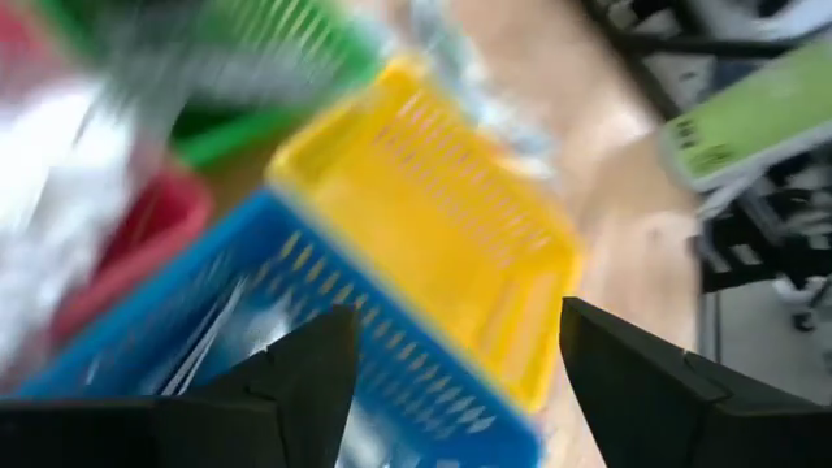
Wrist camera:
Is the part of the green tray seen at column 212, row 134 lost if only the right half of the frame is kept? yes
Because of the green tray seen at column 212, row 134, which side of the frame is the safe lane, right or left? right
